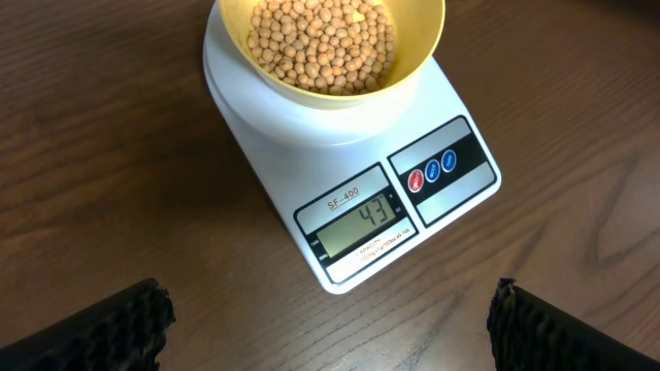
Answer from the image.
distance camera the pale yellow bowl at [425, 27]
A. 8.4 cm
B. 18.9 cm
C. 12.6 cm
B
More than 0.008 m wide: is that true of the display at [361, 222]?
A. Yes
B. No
A
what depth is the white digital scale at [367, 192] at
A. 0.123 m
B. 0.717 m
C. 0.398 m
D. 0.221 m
D
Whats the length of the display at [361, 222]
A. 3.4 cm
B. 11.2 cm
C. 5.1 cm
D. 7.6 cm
C
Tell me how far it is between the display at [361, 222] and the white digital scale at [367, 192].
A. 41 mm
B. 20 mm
B
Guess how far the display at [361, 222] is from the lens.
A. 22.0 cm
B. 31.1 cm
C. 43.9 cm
A
